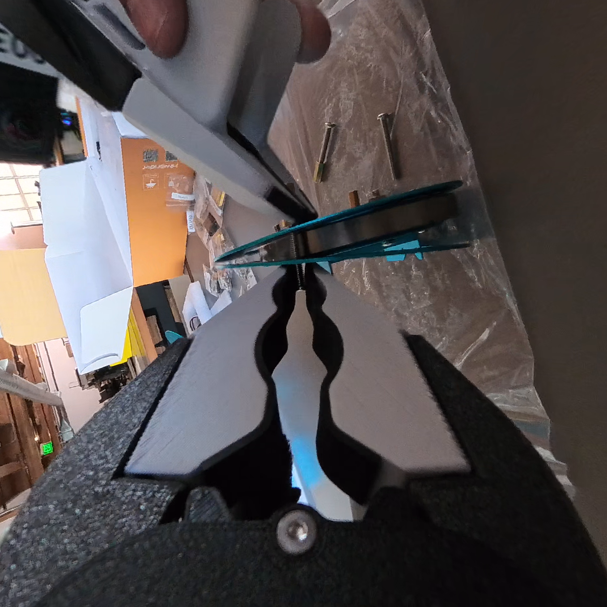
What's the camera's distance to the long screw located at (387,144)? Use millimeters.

Around 206 millimeters.

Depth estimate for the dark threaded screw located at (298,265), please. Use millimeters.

Looks like 130 millimeters.

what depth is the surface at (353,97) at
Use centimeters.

22.3 centimeters or so.

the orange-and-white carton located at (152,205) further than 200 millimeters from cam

yes

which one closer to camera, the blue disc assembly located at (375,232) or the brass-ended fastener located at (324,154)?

The blue disc assembly is the nearer one.

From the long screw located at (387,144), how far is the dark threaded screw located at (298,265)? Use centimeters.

That's roughly 12.0 centimeters.

